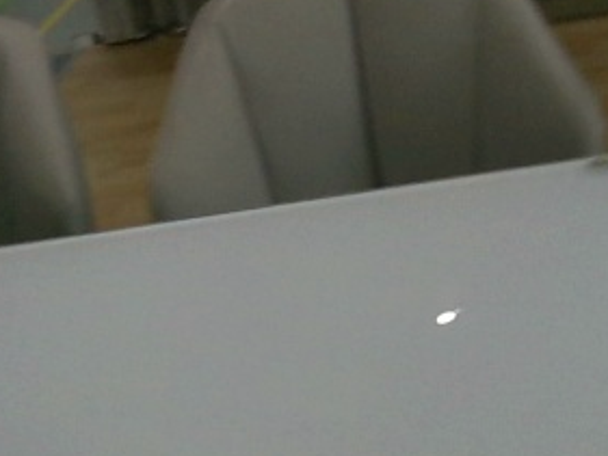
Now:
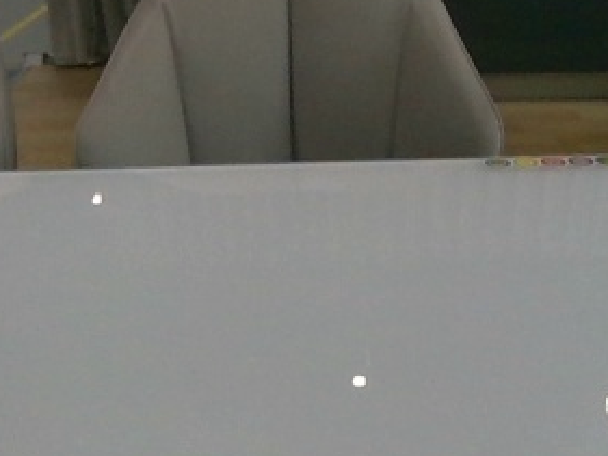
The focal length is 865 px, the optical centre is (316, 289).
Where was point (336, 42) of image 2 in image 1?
[406, 39]
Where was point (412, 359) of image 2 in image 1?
[544, 441]
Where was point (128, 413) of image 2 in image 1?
out of view
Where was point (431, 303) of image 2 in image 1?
[554, 361]
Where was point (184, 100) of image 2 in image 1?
[254, 122]
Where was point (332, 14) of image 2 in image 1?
[398, 9]
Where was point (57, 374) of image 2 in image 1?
out of view
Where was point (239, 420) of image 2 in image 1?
out of view
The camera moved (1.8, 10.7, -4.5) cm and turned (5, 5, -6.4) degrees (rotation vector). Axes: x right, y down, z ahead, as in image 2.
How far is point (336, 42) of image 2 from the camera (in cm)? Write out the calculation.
Same point in image 1: (406, 39)
Lens distortion: small
With the camera's turn undone = (406, 39) rotated by (-5, -5, 6.4) degrees = (352, 127)
Parallax in y = 127 − 42 = 85 px
Pixels from centre = 127 − 289 = -162 px
Depth = (focal length × move down − pixels from centre × move ahead) / parallax = (865 × 10.7 − (-162) × (-4.5)) / 85 = (9255.5 − 729) / 85 = 8526.5 / 85 = 100.3 cm
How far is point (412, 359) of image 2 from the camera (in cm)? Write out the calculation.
Same point in image 1: (544, 441)
Lens distortion: small
With the camera's turn undone = (544, 441) rotated by (-5, -5, 6.4) degrees = (446, 537)
Parallax in y = 537 − 359 = 178 px
Pixels from centre = 537 − 289 = 248 px
Depth = (focal length × move down − pixels from centre × move ahead) / parallax = (865 × 10.7 − 248 × (-4.5)) / 178 = (9255.5 − (-1116)) / 178 = 10371.5 / 178 = 58.3 cm
